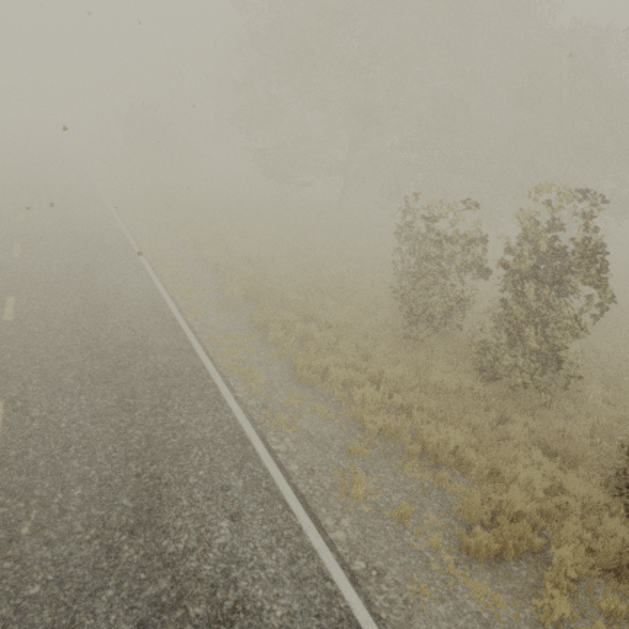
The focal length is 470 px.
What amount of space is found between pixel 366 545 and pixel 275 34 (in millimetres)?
27620

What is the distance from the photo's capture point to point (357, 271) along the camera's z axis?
19393 millimetres

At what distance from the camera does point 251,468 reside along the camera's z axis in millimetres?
7472

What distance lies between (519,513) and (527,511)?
0.16m

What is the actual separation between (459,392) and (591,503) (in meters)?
3.25

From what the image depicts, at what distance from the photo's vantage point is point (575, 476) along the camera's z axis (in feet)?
27.8

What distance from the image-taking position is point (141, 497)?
21.7 feet

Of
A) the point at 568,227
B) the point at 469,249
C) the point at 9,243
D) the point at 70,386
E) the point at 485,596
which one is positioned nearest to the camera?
the point at 485,596

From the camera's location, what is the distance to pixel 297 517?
6.67 metres

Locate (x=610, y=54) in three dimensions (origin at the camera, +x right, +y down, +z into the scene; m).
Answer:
(16.43, -14.42, 23.92)

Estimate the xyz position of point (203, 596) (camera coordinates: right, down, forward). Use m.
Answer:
(-1.20, 3.08, 5.40)

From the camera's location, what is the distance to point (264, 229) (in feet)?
79.9

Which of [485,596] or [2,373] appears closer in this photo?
[485,596]

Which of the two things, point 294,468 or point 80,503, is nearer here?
point 80,503

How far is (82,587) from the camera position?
17.5 feet

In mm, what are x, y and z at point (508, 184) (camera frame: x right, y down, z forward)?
(12164, -8158, 27832)

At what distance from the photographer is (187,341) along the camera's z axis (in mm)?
11271

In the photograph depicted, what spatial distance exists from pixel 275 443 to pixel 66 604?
3754mm

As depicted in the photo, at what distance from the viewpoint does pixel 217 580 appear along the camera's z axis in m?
5.60

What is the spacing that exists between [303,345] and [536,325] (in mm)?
5678

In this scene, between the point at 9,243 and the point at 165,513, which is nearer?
the point at 165,513

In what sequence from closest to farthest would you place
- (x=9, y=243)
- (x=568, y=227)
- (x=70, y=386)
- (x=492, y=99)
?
(x=70, y=386)
(x=9, y=243)
(x=568, y=227)
(x=492, y=99)

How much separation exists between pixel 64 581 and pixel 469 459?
617 cm
